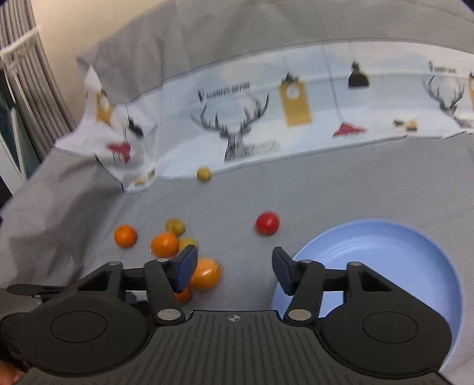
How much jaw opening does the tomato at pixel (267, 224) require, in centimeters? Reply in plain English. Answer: Best guess: 3.1 cm.
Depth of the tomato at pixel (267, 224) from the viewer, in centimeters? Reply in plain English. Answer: About 28.7 cm from the camera.
